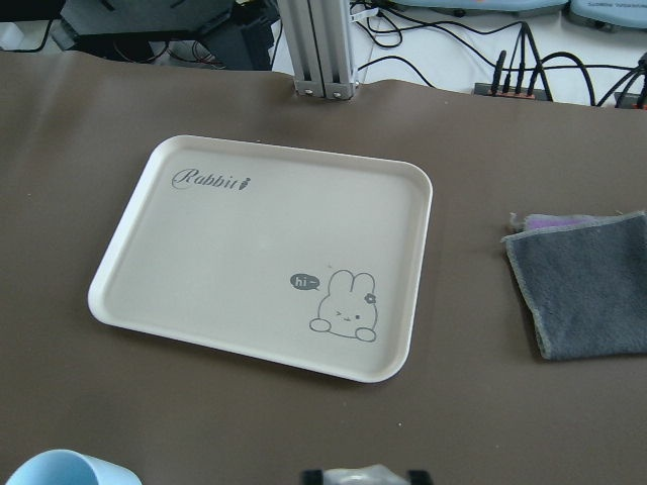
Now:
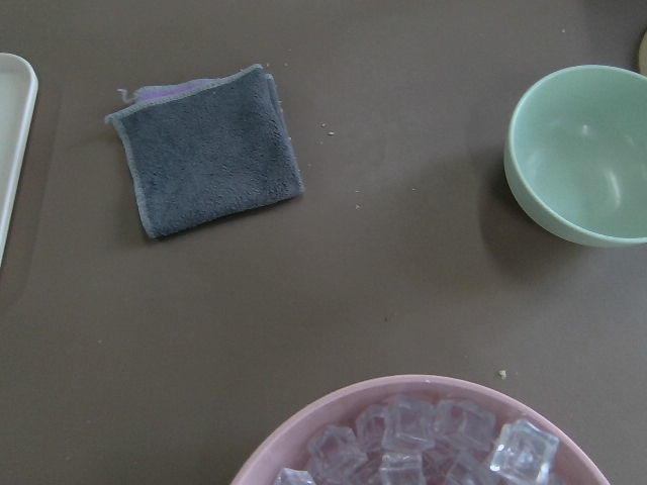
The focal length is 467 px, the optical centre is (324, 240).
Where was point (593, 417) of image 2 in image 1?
out of view
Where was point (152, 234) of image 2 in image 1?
[548, 356]
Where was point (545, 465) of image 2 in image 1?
out of view
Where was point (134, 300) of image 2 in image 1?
[526, 415]
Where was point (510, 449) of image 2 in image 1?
out of view
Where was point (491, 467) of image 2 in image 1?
out of view
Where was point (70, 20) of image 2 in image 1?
[451, 140]
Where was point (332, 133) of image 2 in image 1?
out of view
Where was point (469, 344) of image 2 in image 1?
out of view
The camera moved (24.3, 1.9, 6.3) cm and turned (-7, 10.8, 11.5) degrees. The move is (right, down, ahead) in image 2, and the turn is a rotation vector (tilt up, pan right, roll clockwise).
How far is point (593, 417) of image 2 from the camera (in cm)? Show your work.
Match in image 1: out of view, so can't triangulate
Estimated depth ≈ 31.1 cm
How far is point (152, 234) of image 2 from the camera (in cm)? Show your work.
Match in image 1: (548, 356)
Lens distortion: small
Corrected for the turn = (548, 356) rotated by (7, -10.8, -11.5) degrees = (457, 257)
Parallax in x = 457 − 152 = 305 px
Pixels from centre = 457 − 324 = 133 px
Depth = (focal length × move right − pixels from centre × move ahead) / parallax = (467 × 24.3 − 133 × 6.3) / 305 = (11348.1 − 837.9) / 305 = 10510.2 / 305 = 34.5 cm
